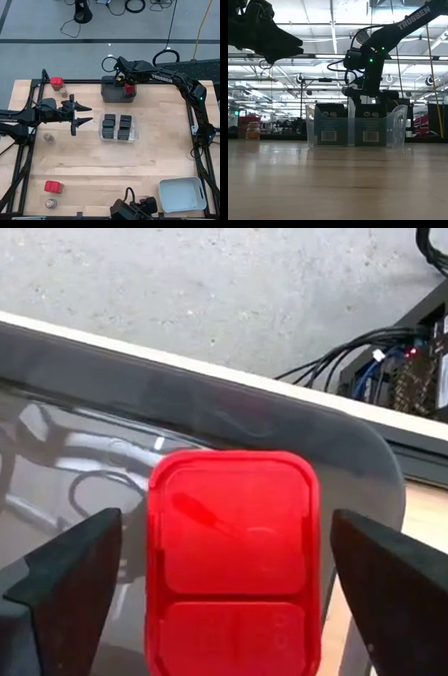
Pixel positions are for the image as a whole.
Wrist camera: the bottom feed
The red-topped container at (233, 554), left or right of the fingertips, and how much?
Should be 0.1 cm to the right.

what depth is the red-topped container at (233, 554) at
10.3 cm, roughly.

